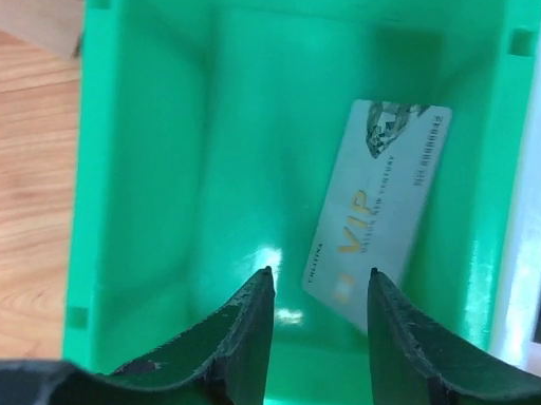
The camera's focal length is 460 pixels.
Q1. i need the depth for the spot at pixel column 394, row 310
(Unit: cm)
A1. 10.3 cm

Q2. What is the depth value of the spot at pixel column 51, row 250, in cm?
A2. 22.3 cm

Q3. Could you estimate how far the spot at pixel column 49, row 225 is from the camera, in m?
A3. 0.222 m

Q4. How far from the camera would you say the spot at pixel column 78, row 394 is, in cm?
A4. 3.5 cm

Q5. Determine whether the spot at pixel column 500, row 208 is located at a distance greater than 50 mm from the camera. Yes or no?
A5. Yes

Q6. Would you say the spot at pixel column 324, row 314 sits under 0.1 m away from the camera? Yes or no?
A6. No

